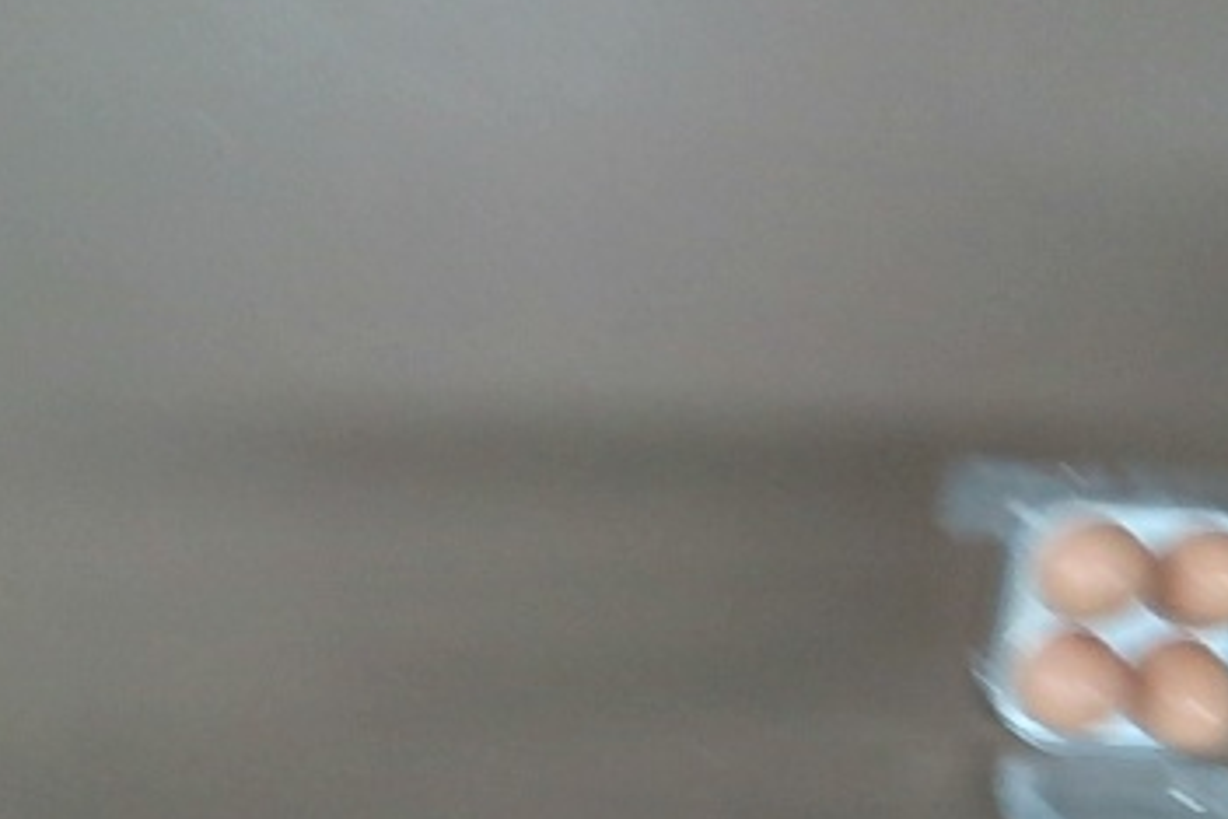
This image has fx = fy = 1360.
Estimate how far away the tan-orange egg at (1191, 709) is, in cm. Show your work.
True span ≈ 4.4 cm
Opposite edges: (1191, 642), (1191, 754)
Apparent span = 754 − 642 = 112 px
Distance from the camera = focal length × true span / apparent span = 1360 × 4.4 / 112 = 53.4 cm
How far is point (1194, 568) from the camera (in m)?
0.521
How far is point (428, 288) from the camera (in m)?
0.505
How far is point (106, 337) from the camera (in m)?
0.498
